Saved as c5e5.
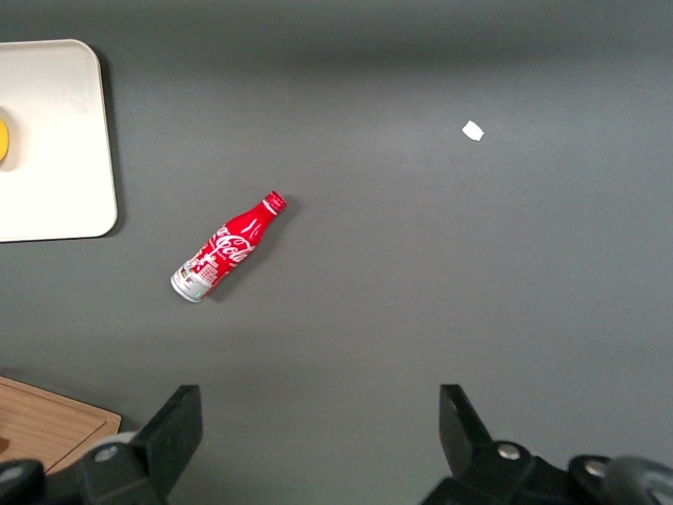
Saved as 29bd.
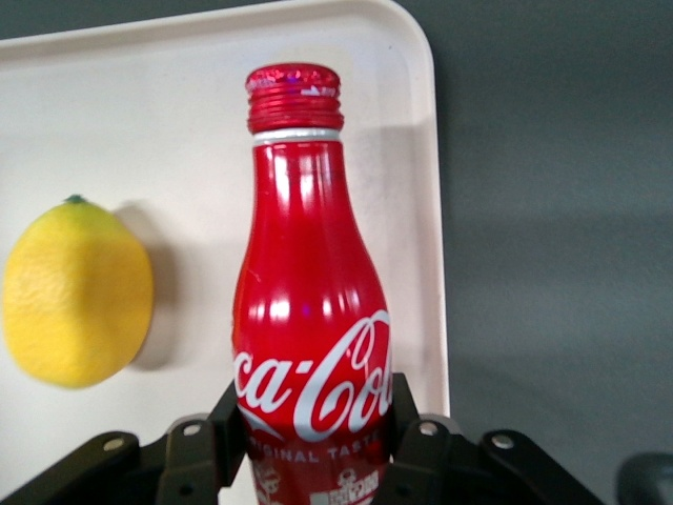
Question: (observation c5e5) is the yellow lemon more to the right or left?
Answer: left

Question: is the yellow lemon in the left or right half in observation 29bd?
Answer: left

